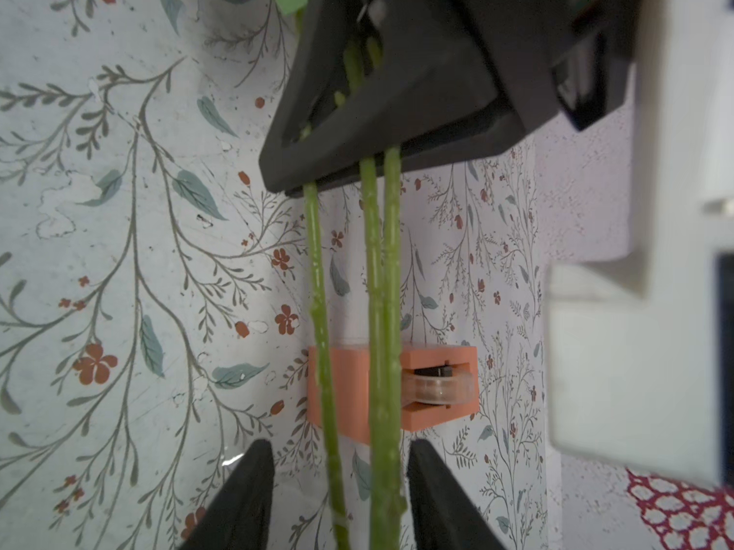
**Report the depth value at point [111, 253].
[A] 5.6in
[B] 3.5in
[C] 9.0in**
A

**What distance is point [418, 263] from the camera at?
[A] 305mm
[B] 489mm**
A

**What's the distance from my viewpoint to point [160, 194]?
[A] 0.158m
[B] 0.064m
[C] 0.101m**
A

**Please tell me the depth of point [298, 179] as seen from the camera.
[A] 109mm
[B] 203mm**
A

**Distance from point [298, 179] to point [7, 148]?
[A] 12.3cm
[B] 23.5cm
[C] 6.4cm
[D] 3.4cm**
A

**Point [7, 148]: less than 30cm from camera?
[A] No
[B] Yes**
B

